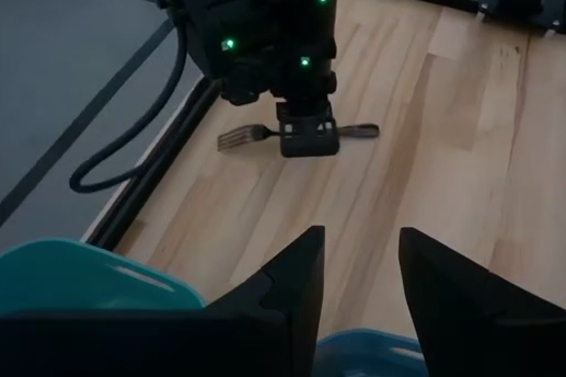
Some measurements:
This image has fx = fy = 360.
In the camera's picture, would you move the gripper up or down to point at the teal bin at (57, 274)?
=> Down
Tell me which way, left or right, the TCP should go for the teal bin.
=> Left
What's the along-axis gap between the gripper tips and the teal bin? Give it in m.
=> Around 0.144 meters
